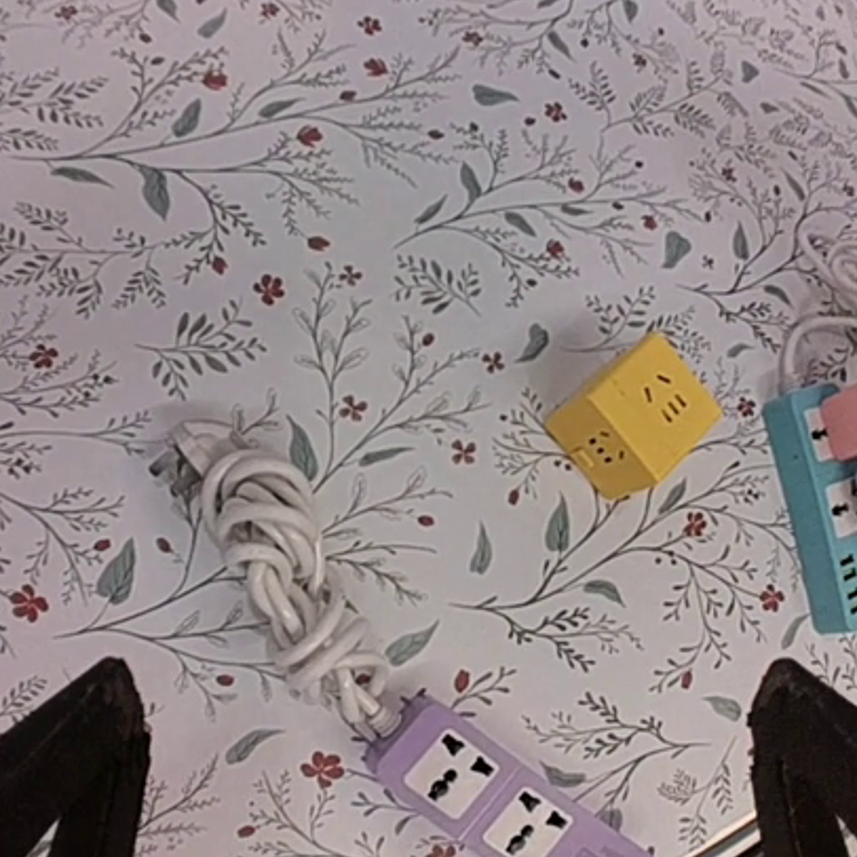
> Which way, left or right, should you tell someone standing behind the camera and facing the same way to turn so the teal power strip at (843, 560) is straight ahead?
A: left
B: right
B
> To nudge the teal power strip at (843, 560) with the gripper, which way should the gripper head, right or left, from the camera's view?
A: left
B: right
B
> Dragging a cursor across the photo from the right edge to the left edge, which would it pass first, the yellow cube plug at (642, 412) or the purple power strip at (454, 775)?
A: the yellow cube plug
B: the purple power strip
A
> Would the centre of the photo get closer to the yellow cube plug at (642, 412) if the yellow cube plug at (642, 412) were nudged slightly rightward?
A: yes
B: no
B
